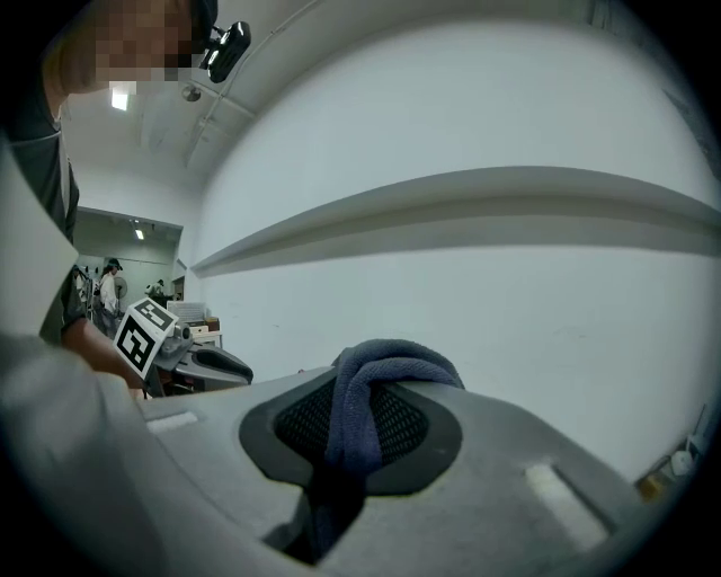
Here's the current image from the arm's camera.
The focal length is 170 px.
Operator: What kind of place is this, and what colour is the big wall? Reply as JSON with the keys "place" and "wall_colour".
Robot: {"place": "indoor room", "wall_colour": "white"}
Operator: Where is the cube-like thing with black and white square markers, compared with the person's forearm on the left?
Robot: It is right next to the forearm, near the hand.
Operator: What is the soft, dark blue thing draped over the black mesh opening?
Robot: A folded cloth or towel
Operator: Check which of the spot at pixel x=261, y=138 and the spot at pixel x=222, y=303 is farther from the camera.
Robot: the spot at pixel x=222, y=303
